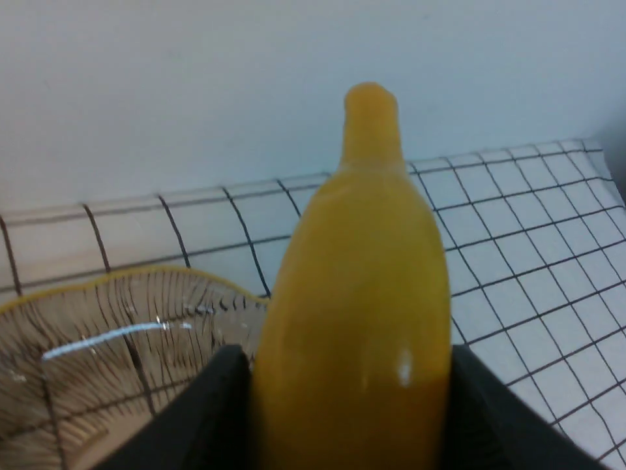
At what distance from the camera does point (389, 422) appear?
Approximately 8.7 cm.
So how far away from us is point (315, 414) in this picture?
Approximately 8.7 cm.
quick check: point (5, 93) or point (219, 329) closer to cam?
Point (5, 93).
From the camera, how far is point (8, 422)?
Approximately 27.6 cm.
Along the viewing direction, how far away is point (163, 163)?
Approximately 35.8 cm.
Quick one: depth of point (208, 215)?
Approximately 40.4 cm.
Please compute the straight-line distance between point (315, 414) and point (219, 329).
Approximately 25.6 cm.
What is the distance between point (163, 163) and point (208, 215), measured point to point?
Approximately 5.8 cm.
